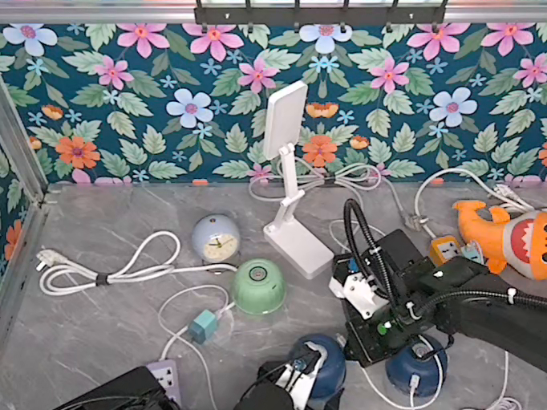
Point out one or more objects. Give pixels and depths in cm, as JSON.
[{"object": "white power strip cord", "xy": [507, 196], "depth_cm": 117.9}, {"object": "green cordless meat grinder", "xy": [259, 285], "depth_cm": 94.5}, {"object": "white folding desk lamp", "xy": [285, 111], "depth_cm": 86.7}, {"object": "white purple strip cord", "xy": [156, 255], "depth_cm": 111.6}, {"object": "round blue alarm clock", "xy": [216, 237], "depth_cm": 104.2}]
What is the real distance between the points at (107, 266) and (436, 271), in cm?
66.3
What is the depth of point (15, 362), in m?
0.97
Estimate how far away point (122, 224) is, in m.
1.16
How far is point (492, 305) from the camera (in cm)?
59.9
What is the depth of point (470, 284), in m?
0.64
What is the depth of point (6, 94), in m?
1.09
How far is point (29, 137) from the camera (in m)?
1.17
